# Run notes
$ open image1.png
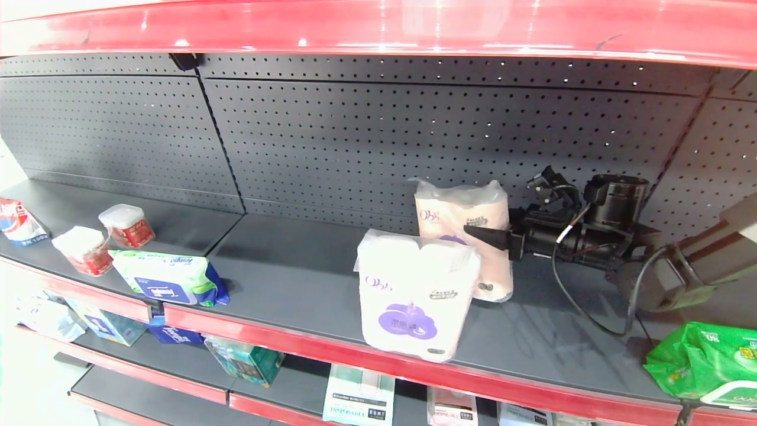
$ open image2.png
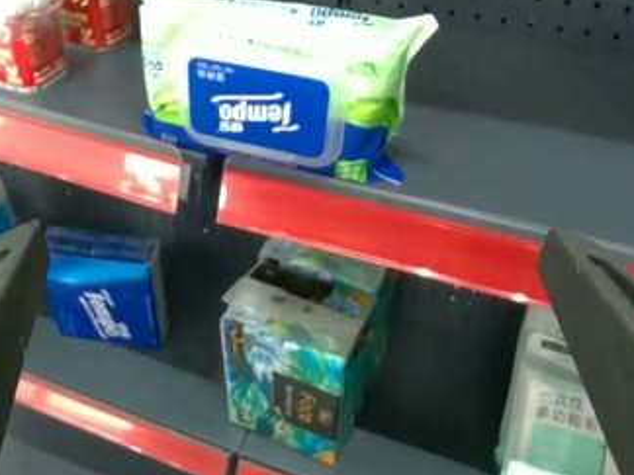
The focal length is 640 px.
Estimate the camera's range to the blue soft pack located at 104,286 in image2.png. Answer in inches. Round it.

28

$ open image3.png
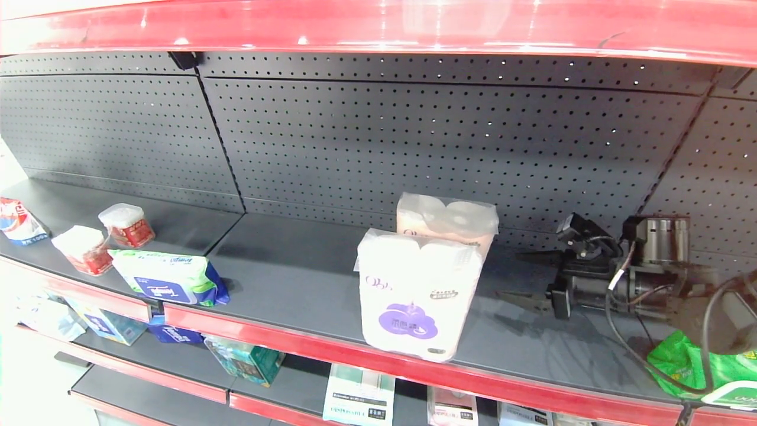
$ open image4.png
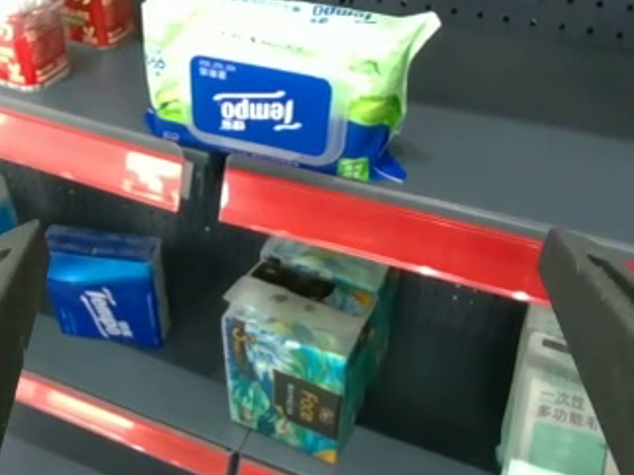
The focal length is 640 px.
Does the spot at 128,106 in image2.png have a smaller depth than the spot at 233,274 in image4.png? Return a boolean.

true

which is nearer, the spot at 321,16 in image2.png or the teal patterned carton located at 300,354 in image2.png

spot at 321,16 in image2.png

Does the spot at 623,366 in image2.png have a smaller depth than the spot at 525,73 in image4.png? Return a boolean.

true

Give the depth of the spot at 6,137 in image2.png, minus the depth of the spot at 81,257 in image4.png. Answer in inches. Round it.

-9

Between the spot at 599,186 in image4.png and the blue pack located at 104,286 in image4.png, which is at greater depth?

blue pack located at 104,286 in image4.png

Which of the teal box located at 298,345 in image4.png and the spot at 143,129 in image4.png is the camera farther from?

teal box located at 298,345 in image4.png

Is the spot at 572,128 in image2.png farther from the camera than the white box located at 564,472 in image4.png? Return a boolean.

false

